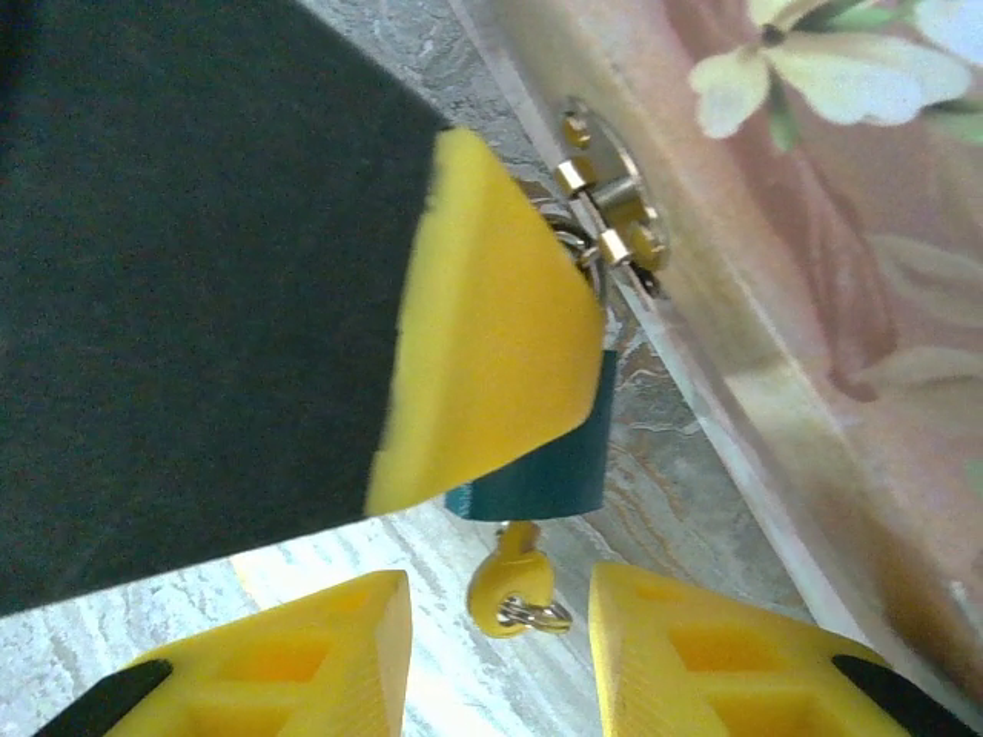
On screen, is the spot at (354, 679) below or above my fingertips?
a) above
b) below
b
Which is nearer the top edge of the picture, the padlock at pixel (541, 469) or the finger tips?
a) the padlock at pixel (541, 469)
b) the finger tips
a
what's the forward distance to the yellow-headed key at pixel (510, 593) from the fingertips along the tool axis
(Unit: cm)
1.3 centimetres
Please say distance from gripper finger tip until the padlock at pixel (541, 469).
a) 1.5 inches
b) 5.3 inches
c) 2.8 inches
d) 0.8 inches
d
